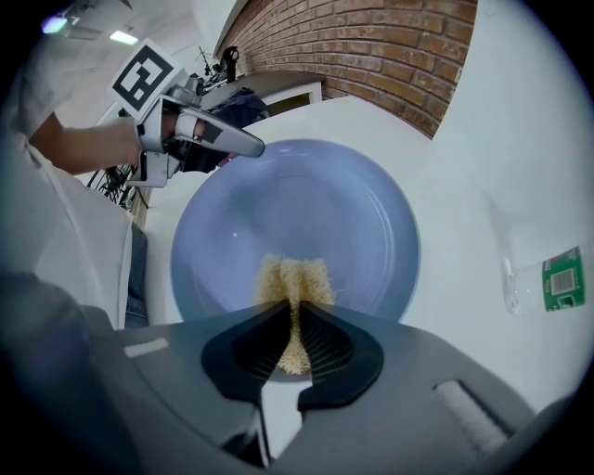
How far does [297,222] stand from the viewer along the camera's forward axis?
0.160 m

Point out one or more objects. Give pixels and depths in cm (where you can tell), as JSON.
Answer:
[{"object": "sponge", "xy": [294, 283], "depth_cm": 11.9}, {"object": "plate", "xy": [297, 214], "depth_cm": 16.3}, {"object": "bottle", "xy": [552, 281]}]

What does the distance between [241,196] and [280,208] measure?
5.9 cm

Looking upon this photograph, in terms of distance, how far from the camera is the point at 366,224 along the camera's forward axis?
13.7 centimetres

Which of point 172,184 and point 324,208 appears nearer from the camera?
point 324,208

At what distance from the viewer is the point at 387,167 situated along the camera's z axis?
171 mm

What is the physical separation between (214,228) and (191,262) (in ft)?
0.165

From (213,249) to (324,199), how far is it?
14.8 centimetres

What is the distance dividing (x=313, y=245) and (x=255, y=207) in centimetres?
8.9

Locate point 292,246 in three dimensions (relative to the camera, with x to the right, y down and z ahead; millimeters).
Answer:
(-5, 15, 151)

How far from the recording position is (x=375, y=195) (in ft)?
0.446

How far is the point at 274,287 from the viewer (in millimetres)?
120

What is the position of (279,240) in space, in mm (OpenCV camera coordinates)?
(-20, 9, 156)

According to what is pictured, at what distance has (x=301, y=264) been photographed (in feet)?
0.416

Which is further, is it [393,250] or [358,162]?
[358,162]

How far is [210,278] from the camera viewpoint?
0.142 meters

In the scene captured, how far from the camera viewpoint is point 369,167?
13.8cm

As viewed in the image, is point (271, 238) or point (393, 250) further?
point (271, 238)
